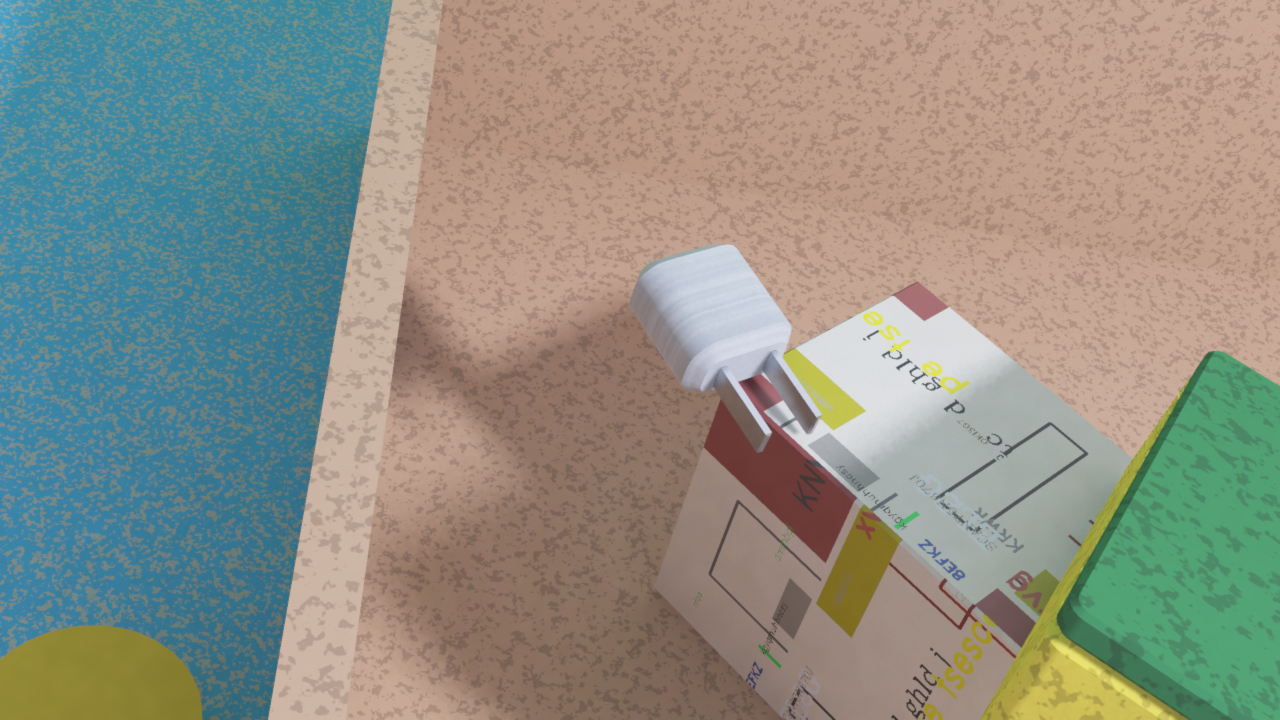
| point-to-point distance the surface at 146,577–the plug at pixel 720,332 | 14.4 cm |
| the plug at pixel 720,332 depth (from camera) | 34.8 cm |
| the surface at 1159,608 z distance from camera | 26.4 cm |
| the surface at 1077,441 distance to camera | 37.1 cm |
